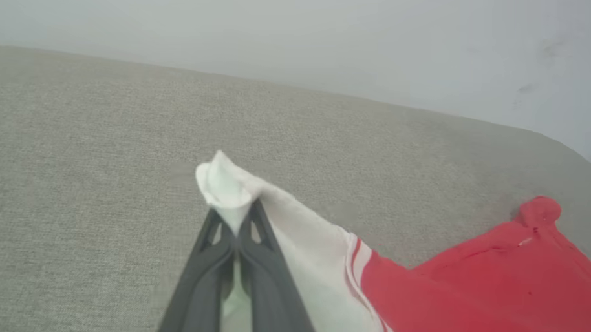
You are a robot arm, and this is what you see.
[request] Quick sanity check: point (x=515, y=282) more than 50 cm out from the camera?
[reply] No.
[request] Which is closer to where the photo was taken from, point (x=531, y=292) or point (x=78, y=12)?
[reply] Point (x=531, y=292) is in front.
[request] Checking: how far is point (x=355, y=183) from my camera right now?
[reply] It's roughly 31.5 cm from the lens.
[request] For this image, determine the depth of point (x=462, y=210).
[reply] The depth is 33.3 cm.
